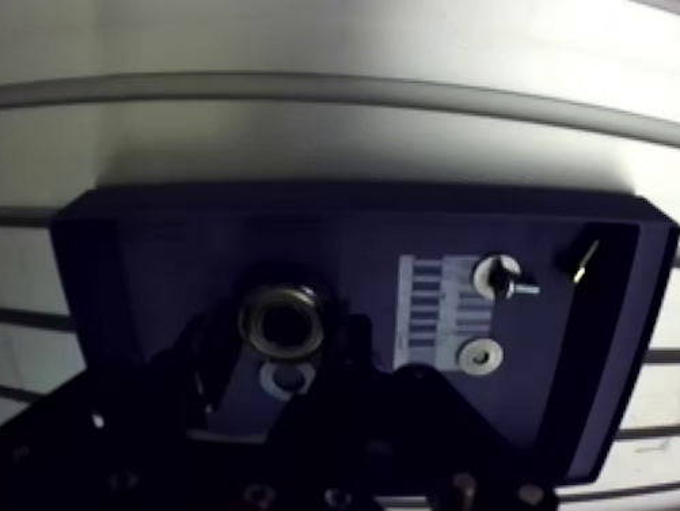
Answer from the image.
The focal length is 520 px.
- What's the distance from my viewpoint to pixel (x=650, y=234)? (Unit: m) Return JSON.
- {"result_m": 0.149}
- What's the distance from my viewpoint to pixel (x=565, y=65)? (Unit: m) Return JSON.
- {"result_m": 0.154}
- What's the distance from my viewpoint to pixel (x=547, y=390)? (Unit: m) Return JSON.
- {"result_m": 0.204}
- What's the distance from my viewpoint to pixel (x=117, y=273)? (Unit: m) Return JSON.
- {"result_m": 0.186}
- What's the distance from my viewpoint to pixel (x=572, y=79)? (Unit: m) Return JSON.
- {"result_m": 0.156}
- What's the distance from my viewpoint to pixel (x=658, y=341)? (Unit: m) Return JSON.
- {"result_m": 0.199}
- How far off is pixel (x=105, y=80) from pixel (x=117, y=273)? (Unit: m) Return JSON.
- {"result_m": 0.072}
